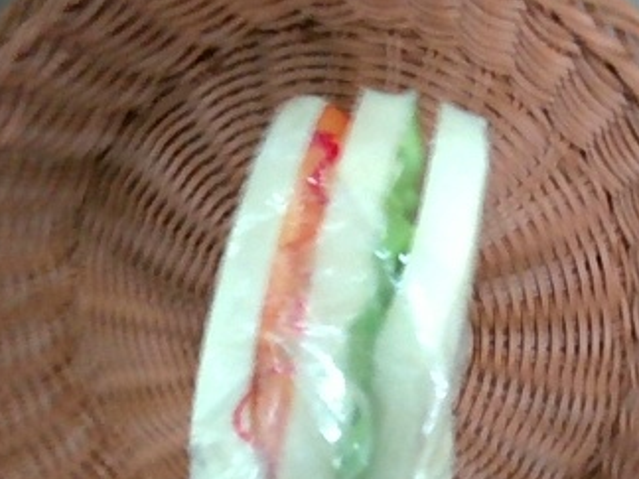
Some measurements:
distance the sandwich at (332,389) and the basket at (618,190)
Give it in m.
0.158 metres.

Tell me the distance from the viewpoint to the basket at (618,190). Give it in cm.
24.7 centimetres.

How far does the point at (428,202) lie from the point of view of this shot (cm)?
14.2 centimetres.

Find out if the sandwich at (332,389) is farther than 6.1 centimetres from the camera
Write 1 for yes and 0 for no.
1

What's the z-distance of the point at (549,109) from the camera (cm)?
25.1 centimetres.

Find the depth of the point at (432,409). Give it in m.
0.131 metres.

